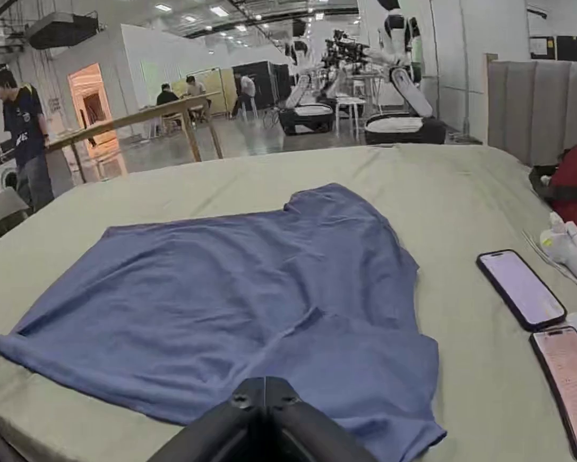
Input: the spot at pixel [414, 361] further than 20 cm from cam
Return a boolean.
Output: true
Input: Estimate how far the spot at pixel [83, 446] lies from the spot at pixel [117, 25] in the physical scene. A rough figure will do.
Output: about 812 cm
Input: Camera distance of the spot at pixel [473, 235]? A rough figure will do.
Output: about 48 cm
